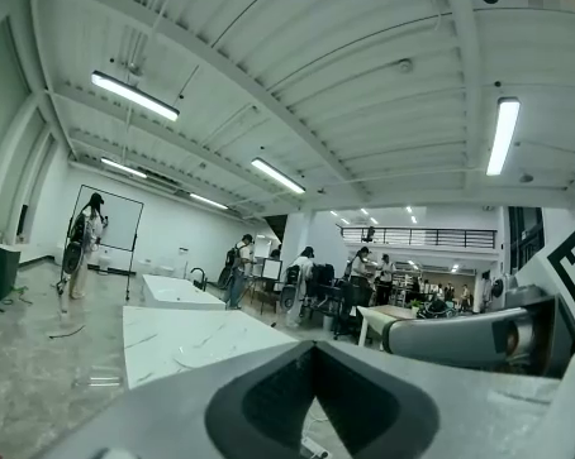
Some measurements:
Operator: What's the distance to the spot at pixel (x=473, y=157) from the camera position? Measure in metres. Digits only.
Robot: 1.78
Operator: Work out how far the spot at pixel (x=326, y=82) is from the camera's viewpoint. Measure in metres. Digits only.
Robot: 1.71
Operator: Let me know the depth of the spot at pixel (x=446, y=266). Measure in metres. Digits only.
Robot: 3.37
